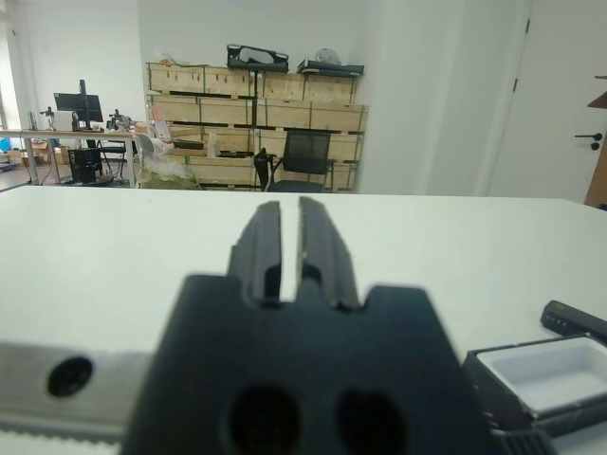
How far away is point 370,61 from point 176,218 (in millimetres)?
2488

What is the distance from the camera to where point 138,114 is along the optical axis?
303.0cm

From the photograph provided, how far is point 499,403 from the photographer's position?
14.4cm

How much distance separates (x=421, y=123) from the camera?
2.333 metres

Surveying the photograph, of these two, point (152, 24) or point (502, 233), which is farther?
point (152, 24)

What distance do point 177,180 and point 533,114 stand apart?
2741mm

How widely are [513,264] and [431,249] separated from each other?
96mm

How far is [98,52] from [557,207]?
3.829 metres

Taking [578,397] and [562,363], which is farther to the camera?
[562,363]

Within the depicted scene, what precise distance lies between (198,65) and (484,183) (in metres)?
2.687

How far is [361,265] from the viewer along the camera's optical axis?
0.329 metres

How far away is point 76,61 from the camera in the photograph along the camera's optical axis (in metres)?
2.873

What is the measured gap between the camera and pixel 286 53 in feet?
8.341

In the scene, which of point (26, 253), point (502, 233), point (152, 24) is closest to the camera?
point (26, 253)

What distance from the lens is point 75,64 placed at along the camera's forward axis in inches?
113.67

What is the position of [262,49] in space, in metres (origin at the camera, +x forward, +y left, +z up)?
(2.333, 0.205, 1.495)

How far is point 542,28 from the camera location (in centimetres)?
190.3

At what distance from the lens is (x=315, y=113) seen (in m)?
2.533

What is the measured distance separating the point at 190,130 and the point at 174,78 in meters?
0.447

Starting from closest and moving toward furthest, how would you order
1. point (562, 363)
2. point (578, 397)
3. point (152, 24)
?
point (578, 397) < point (562, 363) < point (152, 24)

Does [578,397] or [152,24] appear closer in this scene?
[578,397]

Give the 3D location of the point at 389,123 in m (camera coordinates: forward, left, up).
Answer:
(2.368, -0.868, 0.890)

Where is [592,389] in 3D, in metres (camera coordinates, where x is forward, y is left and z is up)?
(0.146, -0.170, -0.090)
